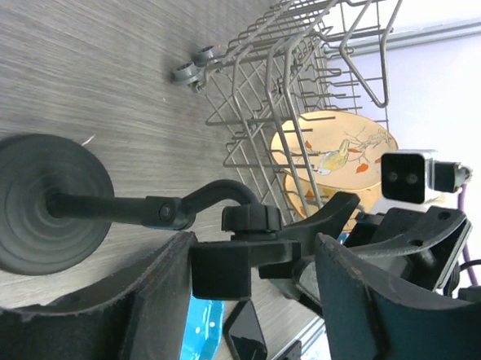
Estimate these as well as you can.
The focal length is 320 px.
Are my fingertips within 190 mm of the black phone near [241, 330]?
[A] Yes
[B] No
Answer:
B
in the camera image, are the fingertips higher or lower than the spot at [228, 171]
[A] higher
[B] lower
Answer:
B
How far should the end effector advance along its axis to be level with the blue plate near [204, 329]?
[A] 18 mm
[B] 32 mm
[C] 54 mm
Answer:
C
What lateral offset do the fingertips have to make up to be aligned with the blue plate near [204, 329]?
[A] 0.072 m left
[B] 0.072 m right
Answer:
A
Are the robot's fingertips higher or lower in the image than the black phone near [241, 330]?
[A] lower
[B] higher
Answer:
B
